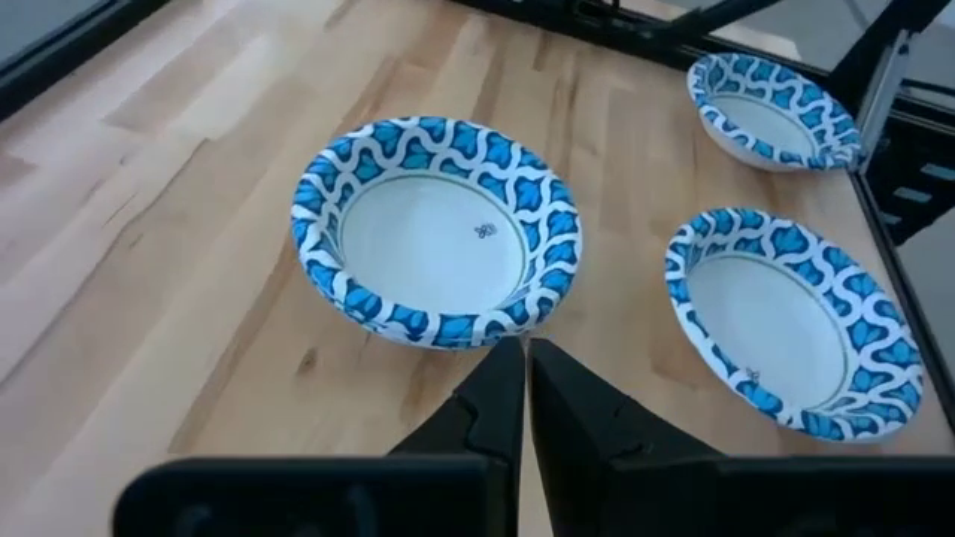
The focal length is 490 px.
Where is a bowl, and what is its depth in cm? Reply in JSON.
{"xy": [436, 221], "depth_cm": 35.0}
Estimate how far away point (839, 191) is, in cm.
49.6
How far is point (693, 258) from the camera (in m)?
0.362
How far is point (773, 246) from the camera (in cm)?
38.6
